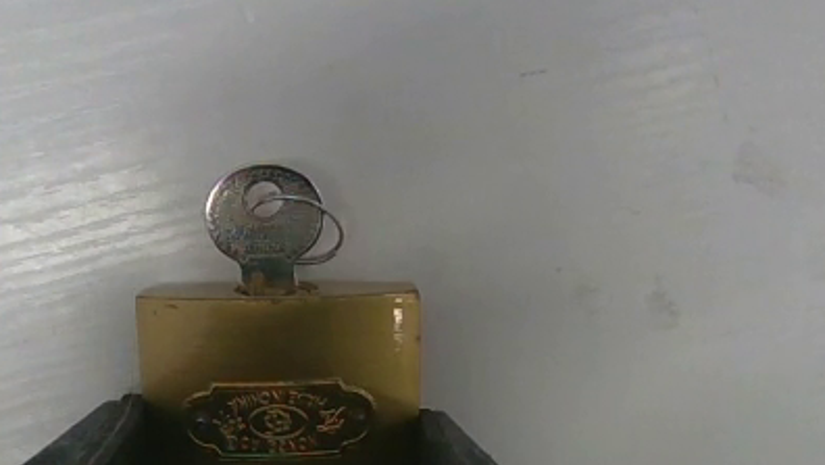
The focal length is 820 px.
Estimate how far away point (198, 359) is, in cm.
13.5
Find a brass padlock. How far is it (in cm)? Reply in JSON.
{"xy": [282, 384], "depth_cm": 13.4}
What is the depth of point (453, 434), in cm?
12.4
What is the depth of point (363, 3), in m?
0.143
